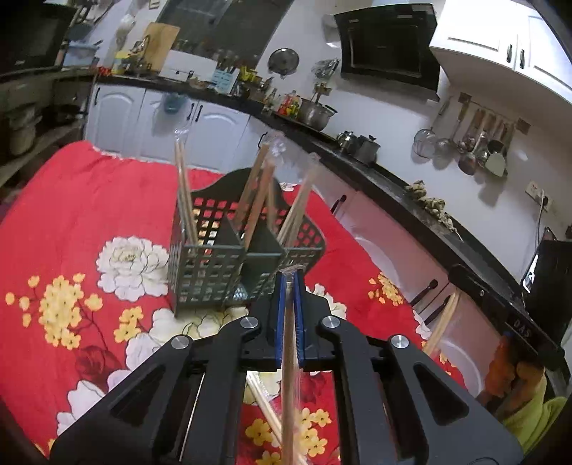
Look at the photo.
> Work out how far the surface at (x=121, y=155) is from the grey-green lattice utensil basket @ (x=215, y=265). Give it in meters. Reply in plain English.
Going straight from the surface at (x=121, y=155) to the grey-green lattice utensil basket @ (x=215, y=265) covers 1.658 meters.
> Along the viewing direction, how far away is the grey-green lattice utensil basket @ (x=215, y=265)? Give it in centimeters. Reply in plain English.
From the viewpoint of this photo, the grey-green lattice utensil basket @ (x=215, y=265) is 20.7 centimeters away.
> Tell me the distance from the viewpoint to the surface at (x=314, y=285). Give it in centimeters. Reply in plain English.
The surface at (x=314, y=285) is at a depth of 36.8 centimeters.
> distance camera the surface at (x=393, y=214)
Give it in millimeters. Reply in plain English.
The range from the camera to the surface at (x=393, y=214) is 530 millimeters.
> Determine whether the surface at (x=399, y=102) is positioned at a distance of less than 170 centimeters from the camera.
yep
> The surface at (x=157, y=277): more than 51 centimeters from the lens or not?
nope
